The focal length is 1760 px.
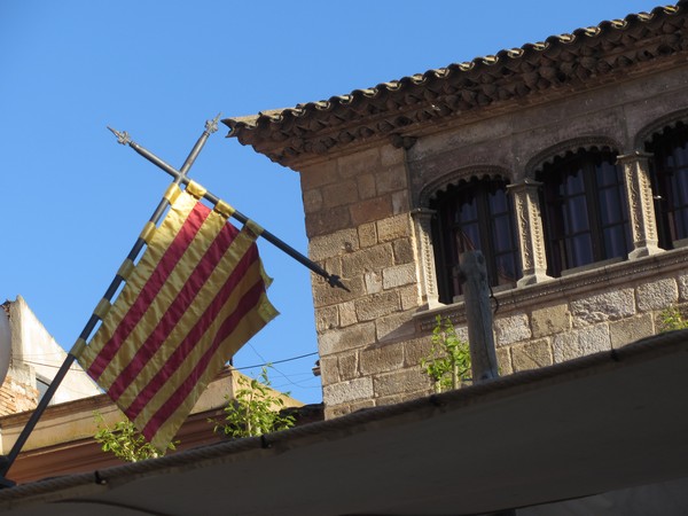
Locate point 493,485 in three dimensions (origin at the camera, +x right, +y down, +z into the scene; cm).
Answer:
(50, 76, 590)

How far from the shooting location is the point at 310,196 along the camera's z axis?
63.8 feet

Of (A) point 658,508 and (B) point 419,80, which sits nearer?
(A) point 658,508

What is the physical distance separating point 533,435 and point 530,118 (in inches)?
519

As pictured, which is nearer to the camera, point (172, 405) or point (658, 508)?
point (658, 508)

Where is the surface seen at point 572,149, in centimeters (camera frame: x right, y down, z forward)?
(234, -111, 1797)

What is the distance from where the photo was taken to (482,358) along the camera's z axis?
8031 mm

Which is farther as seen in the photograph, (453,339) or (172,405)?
(453,339)

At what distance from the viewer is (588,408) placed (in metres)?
5.26

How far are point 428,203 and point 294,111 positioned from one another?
69.8 inches

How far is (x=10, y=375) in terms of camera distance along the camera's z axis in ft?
88.9

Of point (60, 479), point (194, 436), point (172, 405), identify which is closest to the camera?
point (60, 479)

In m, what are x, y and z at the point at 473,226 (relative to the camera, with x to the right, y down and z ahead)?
(1.35, -0.33, 18.38)

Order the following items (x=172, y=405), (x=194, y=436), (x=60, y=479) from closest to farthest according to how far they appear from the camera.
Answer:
(x=60, y=479)
(x=172, y=405)
(x=194, y=436)

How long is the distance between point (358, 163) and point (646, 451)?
45.0 ft

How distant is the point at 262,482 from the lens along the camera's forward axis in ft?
18.9

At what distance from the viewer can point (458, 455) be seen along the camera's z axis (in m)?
5.63

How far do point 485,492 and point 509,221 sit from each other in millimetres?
12325

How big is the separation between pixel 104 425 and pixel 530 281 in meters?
6.14

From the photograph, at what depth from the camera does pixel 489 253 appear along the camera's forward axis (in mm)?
18109

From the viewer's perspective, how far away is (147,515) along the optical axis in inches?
239

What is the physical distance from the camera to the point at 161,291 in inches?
484

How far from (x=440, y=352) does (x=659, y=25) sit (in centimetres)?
390
